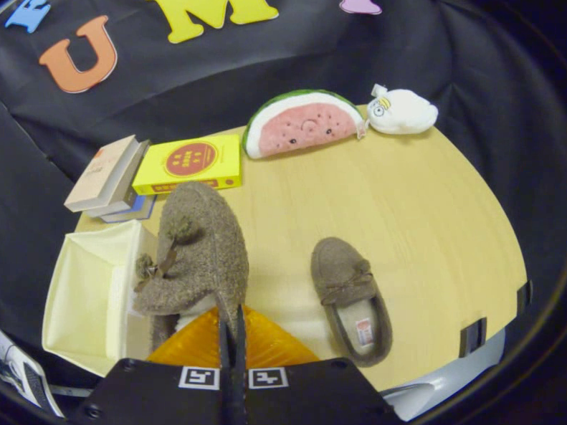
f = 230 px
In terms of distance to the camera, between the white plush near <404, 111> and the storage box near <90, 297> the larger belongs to the white plush.
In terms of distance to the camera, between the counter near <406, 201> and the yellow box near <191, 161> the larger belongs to the yellow box.
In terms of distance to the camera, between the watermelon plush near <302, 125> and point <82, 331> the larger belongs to the watermelon plush near <302, 125>.
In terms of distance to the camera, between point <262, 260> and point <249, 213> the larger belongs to point <249, 213>.
